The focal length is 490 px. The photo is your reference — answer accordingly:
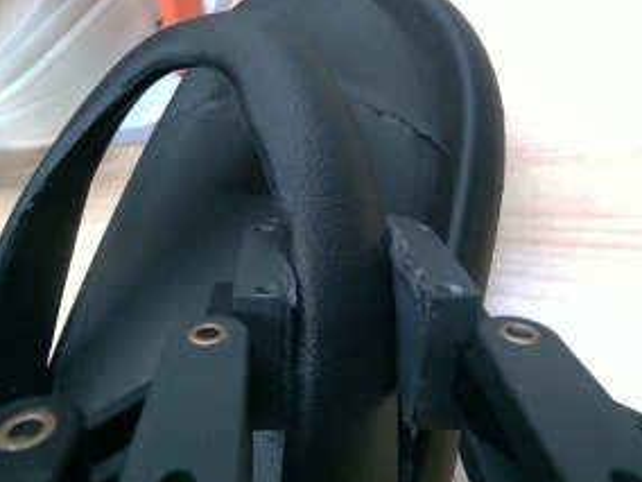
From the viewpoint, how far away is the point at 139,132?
0.776 feet

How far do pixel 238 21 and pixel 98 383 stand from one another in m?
0.116

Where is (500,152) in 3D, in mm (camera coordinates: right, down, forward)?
(47, -23, 130)

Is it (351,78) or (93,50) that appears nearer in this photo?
(351,78)

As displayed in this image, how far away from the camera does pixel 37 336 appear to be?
16.2 cm

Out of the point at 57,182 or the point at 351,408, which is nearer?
the point at 351,408

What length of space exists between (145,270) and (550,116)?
0.523 ft

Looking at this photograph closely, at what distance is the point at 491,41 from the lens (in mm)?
215

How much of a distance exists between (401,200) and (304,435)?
0.236 ft

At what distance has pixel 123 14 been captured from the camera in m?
0.240

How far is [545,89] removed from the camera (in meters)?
0.198

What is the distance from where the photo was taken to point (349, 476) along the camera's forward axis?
0.253 ft

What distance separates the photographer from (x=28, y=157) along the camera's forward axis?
10.45 inches

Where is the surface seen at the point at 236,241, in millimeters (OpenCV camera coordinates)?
(-24, 0, 140)

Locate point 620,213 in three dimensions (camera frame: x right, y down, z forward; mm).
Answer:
(100, -9, 169)

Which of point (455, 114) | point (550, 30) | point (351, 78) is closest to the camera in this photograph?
point (455, 114)

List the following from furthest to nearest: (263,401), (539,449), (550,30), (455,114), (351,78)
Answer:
(550,30)
(351,78)
(455,114)
(263,401)
(539,449)

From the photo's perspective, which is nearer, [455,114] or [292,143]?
[292,143]

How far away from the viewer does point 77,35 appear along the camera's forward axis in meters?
0.220

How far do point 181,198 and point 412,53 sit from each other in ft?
0.279

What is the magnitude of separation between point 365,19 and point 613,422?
5.54 inches

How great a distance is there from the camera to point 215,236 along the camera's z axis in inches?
5.70
